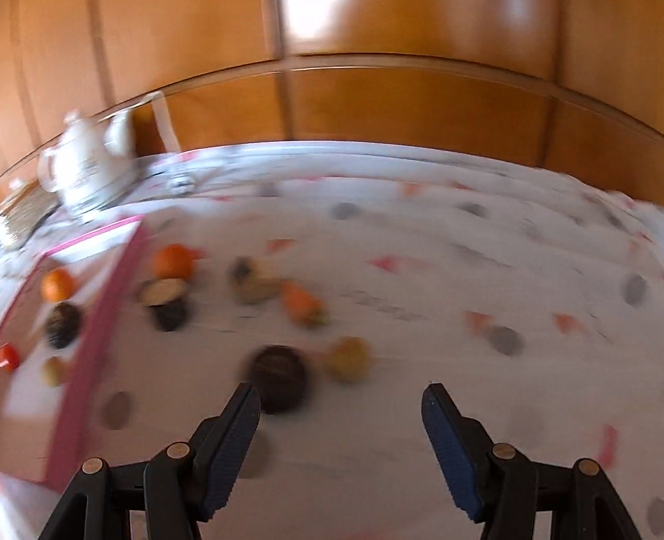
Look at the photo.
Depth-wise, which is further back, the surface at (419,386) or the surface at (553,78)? It would be the surface at (553,78).
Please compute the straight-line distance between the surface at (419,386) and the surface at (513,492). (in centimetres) Best guess: 12.8 cm.
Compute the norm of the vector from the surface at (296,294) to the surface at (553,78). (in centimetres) Straight line: 44.4 cm.
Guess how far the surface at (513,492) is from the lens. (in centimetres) Approximately 4.9 cm.
